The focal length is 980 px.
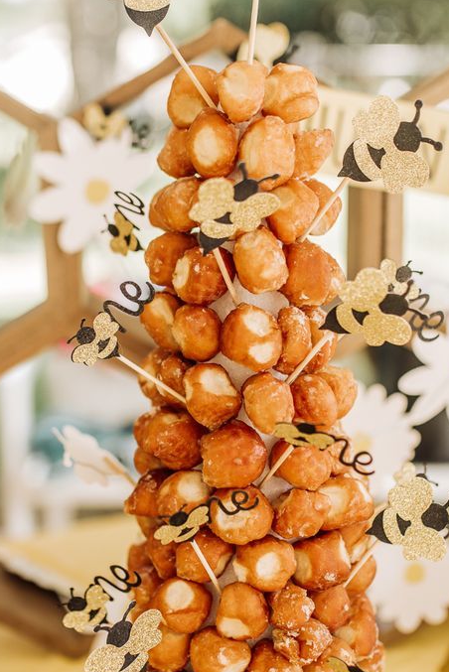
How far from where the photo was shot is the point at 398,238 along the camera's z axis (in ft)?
3.66

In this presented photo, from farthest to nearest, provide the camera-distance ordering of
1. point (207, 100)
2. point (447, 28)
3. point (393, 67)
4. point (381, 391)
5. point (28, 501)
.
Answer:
1. point (393, 67)
2. point (447, 28)
3. point (28, 501)
4. point (381, 391)
5. point (207, 100)

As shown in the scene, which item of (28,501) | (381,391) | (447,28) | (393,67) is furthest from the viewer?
(393,67)

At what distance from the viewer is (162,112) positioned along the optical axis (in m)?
5.05

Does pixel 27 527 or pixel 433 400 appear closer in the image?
pixel 433 400

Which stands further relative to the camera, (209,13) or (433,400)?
(209,13)

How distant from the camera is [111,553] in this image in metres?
1.43

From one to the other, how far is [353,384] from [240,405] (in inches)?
3.8

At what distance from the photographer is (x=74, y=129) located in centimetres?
107

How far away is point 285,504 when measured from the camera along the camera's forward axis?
75 centimetres

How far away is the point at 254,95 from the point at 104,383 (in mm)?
2049

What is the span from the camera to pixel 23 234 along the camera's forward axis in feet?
25.0

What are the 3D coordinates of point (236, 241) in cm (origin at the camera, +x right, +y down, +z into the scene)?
(1, -7, 73)

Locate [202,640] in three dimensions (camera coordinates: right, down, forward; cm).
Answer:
(-2, 24, 75)

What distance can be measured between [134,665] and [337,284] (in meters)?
0.33

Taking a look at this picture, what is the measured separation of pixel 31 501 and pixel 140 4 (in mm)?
2097

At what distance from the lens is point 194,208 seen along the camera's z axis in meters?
0.69

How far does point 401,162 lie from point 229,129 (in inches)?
5.0

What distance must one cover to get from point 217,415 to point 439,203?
7503 millimetres

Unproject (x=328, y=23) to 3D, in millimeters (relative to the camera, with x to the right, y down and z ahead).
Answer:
(622, -1876, 6028)

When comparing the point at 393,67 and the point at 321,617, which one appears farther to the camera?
the point at 393,67

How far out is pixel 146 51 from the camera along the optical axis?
20.6 feet

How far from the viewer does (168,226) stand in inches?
30.5
